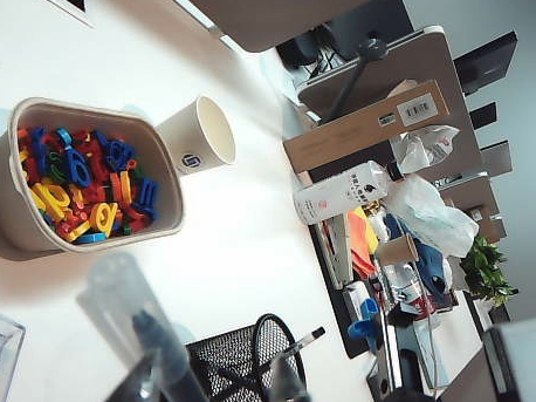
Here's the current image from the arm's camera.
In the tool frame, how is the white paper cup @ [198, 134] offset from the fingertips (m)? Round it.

Move 0.06 metres to the left, 0.14 metres down and 0.39 metres forward.

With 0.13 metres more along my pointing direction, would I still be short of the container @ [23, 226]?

Yep.

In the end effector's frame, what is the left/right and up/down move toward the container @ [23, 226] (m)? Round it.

To line the gripper up with the container @ [23, 226] in its own frame, it should move 0.15 metres to the left and 0.12 metres down.

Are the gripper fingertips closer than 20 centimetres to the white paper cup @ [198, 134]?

Nope.

